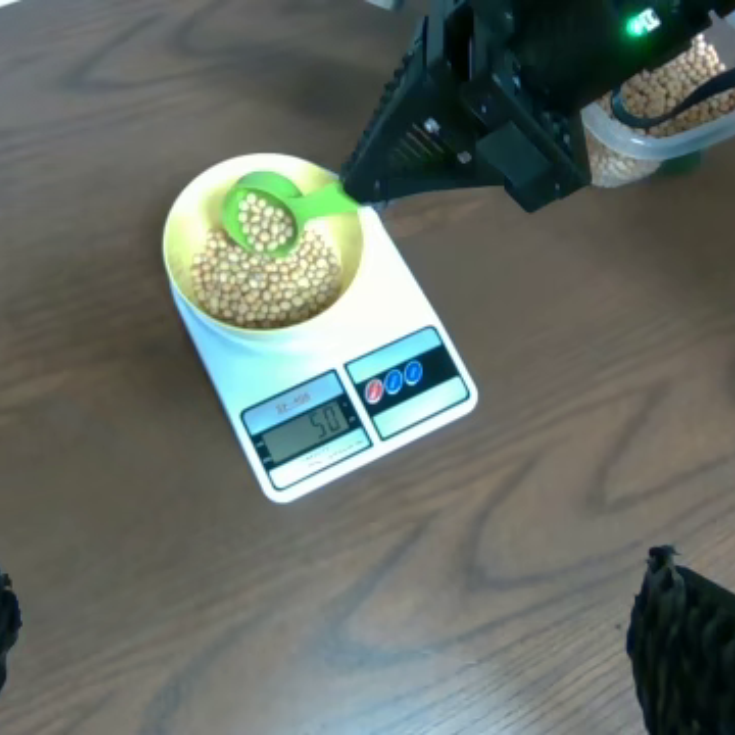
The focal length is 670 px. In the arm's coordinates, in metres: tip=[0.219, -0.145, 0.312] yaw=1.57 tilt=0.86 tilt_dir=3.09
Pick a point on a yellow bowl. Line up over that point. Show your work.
Yellow bowl: pixel (194, 211)
Spot straight below the gripper: (298, 635)
Gap right in the picture ≈ -0.070 m
Gap up in the picture ≈ 0.239 m
Picture right, in the arm's axes = (cos(yaw), sin(yaw)) = (cos(1.57), sin(1.57)) = (0.001, 1.000)
Picture up, in the arm's axes = (-sin(yaw), cos(yaw)) = (-1.000, 0.001)
Move = gap right · picture right + gap up · picture up = -0.070 · (0.001, 1.000) + 0.239 · (-1.000, 0.001) = (-0.239, -0.070) m
New position = tip + move = (0.219, -0.145) + (-0.239, -0.070) = (-0.020, -0.215) m
Distance to move = √((-0.239)² + (-0.070)²) = 0.249 m
Lined up to begin with (within 0.02 m)? 0.249 ≥ 0.02, so no
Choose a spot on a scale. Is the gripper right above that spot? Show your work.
Scale: pixel (335, 390)
Spot straight below the gripper: (298, 635)
Gap right in the picture ≈ 0.020 m
Gap up in the picture ≈ 0.144 m
Picture right, in the arm's axes = (cos(yaw), sin(yaw)) = (cos(1.57), sin(1.57)) = (0.001, 1.000)
Picture up, in the arm's axes = (-sin(yaw), cos(yaw)) = (-1.000, 0.001)
Move = gap right · picture right + gap up · picture up = 0.020 · (0.001, 1.000) + 0.144 · (-1.000, 0.001) = (-0.144, 0.020) m
New position = tip + move = (0.219, -0.145) + (-0.144, 0.020) = (0.075, -0.125) m
Distance to move = √((-0.144)² + 0.020²) = 0.145 m
Lined up (within 0.02 m)? 0.145 ≥ 0.02, so no
